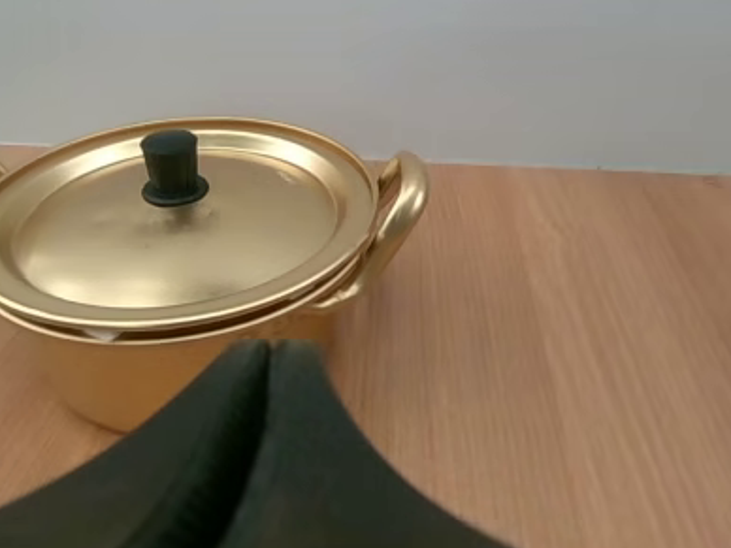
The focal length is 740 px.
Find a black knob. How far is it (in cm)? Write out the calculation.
Pixel: (176, 183)
Opposite edges: (175, 130), (175, 206)
Span in pixels = 206 - 130 = 76 px
True span: about 3.0 cm
Depth = focal length * true span / span in pixels = 740 * 3.0 / 76 = 29.2 cm
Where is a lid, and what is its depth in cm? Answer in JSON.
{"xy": [183, 225], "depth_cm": 28.5}
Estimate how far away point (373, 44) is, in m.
0.46
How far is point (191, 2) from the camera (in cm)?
45.8
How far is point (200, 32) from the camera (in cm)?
46.8
